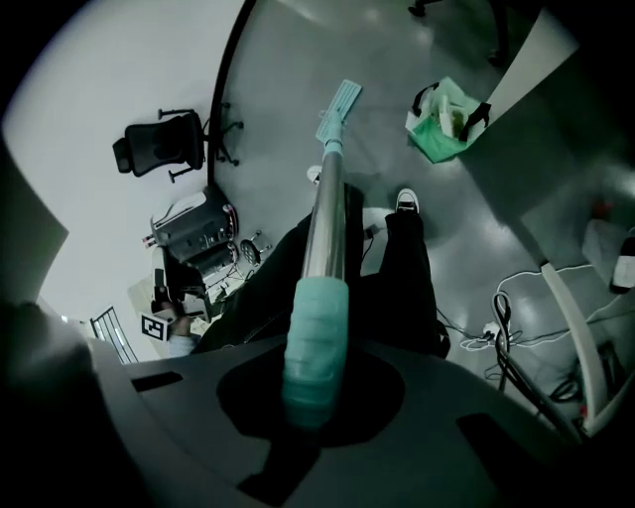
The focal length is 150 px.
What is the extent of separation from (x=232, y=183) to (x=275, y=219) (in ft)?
2.662

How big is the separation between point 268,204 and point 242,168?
0.508 metres

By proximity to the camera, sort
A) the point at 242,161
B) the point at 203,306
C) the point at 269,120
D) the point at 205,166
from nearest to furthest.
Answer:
the point at 203,306 < the point at 269,120 < the point at 242,161 < the point at 205,166

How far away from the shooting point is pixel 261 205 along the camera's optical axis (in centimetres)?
138.6

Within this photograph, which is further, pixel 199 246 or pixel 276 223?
pixel 199 246

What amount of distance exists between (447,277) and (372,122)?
2.833ft

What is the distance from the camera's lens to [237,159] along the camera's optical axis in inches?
50.03

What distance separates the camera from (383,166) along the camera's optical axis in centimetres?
61.9

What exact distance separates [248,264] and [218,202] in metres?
1.119

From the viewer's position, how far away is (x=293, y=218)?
119.1 cm

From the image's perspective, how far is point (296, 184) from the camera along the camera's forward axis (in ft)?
3.291

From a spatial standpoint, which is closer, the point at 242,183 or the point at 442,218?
the point at 442,218

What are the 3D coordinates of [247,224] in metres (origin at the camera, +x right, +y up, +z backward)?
(-0.879, 0.372, -1.757)

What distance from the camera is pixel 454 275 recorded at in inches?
24.56

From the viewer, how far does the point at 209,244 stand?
180.7cm

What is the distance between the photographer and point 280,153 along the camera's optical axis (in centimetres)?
95.0

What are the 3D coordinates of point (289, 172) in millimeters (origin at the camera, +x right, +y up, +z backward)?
(-206, 590, -986)

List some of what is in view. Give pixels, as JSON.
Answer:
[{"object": "pole", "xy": [325, 217]}]
